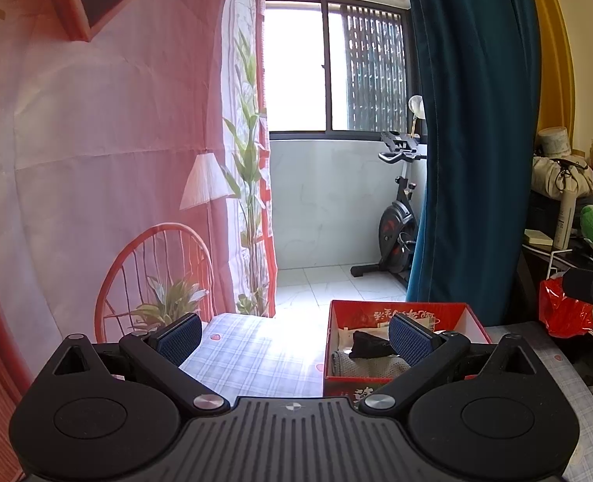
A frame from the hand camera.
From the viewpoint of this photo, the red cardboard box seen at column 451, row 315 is 557 millimeters away.
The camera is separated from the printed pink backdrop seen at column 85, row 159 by 328 millimeters.
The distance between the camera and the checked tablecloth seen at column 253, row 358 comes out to 601 millimeters.
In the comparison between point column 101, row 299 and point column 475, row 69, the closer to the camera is point column 101, row 299.
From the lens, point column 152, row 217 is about 498 millimeters away.
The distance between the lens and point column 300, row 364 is 585 millimeters.
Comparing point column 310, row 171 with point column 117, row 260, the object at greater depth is point column 310, row 171.
